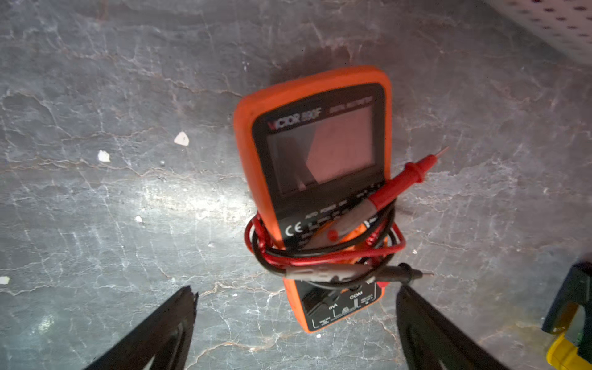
> How far are the pincers' tips from the orange multimeter at (313, 125), in centimeters? Just the number.
7.6
> How far forward is the white perforated basket at (533, 14), measured from the fingertips along where the gripper points, in centimeters? Just the number.
8.8
> Looking down from my wrist, is the white perforated basket at (533, 14) off to my left? (yes/no)
No.
> For the gripper to line up with the white perforated basket at (533, 14), what vertical move in the tool frame is needed, in centimeters?
up by 11.5
